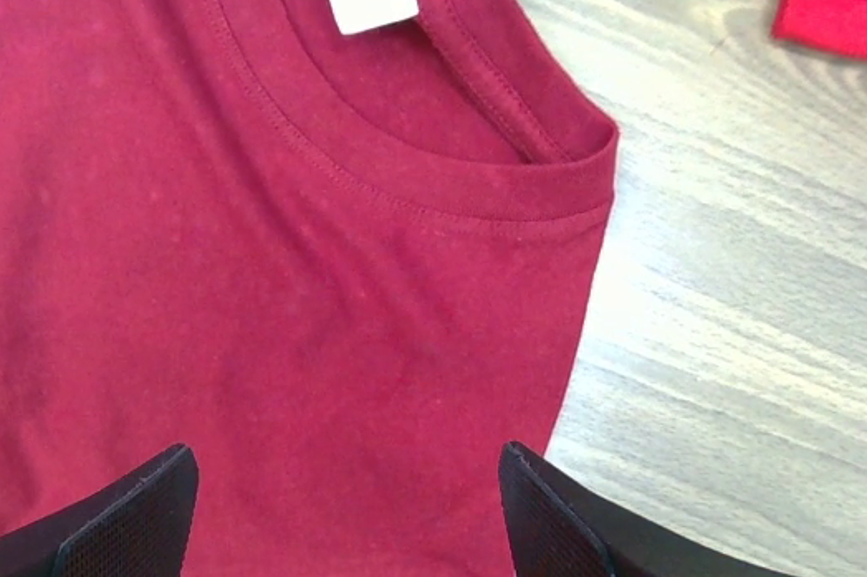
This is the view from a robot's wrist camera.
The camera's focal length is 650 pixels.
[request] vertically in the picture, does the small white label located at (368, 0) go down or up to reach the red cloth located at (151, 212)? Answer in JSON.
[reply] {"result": "down"}
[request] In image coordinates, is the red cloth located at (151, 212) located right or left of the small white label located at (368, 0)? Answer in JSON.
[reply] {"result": "left"}
